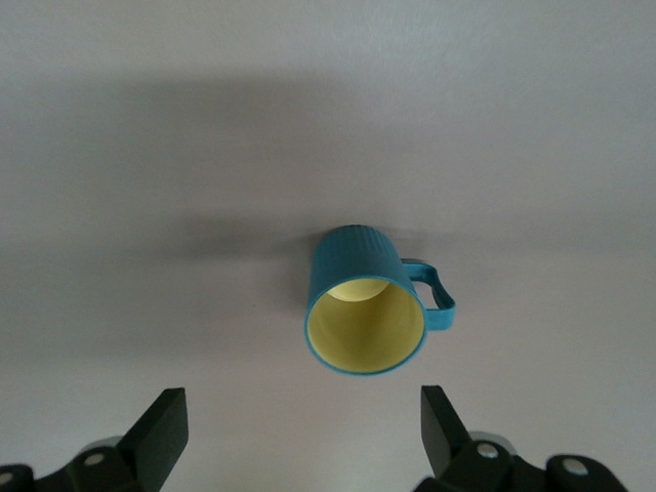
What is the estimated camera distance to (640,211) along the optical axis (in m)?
0.332

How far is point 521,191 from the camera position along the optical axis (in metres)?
0.323

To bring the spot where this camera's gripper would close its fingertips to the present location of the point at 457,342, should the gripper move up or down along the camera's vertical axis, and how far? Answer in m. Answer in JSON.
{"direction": "down", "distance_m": 0.033}

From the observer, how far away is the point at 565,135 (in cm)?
30.5

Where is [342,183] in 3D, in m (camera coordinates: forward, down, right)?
(0.318, -0.051, 0.010)

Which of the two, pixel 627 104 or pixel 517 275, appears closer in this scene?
pixel 627 104

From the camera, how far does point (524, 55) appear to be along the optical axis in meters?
0.281

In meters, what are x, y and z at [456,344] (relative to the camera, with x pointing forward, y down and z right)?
(0.387, 0.095, 0.123)

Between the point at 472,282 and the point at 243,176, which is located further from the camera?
the point at 472,282

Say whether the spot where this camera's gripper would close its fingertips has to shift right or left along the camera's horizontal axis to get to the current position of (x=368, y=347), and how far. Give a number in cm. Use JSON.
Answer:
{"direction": "right", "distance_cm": 4.0}

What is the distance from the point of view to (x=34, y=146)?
29.9cm

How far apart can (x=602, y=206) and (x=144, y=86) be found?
37.5 cm

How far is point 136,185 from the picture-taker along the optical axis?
1.031 ft

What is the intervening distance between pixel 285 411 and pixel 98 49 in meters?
0.363

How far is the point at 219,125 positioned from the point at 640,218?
35.6 centimetres

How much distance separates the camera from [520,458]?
106 millimetres

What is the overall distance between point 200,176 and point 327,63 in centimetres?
13.0

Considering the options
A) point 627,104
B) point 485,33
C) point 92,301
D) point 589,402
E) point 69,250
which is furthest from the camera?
point 589,402

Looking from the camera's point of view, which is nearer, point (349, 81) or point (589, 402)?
point (349, 81)

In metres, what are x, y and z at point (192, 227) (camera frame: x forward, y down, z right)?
(0.330, -0.017, -0.115)

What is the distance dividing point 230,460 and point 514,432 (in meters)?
0.322

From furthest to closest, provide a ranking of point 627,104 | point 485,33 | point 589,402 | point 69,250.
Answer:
point 589,402 > point 69,250 > point 627,104 > point 485,33

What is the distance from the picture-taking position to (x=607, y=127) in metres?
0.303

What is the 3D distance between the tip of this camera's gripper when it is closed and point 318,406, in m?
0.276

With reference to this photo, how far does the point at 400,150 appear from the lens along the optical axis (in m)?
0.307

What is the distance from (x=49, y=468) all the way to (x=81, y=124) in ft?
1.312

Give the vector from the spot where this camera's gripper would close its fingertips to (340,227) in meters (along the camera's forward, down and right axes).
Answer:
(0.170, -0.077, 0.019)
